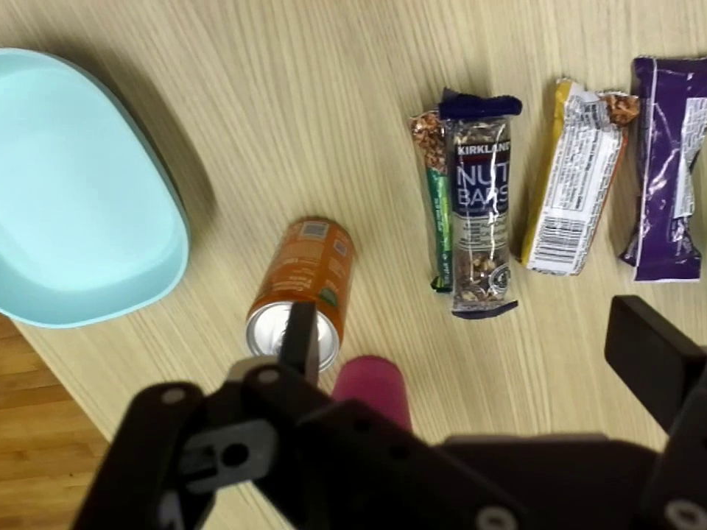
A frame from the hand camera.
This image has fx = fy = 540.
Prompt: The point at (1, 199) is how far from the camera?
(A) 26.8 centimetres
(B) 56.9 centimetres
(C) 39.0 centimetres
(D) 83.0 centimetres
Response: (C) 39.0 centimetres

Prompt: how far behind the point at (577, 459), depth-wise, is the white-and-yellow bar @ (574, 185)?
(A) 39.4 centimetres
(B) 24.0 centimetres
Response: (B) 24.0 centimetres

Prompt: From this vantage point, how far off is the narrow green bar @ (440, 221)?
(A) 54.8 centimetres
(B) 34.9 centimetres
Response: (B) 34.9 centimetres

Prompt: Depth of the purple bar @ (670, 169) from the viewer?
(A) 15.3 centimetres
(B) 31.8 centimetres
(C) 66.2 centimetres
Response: (B) 31.8 centimetres

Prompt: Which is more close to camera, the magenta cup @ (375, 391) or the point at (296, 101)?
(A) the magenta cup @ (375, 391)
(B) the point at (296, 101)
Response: (B) the point at (296, 101)

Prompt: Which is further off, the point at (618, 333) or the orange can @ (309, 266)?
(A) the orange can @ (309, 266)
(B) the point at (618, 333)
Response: (A) the orange can @ (309, 266)

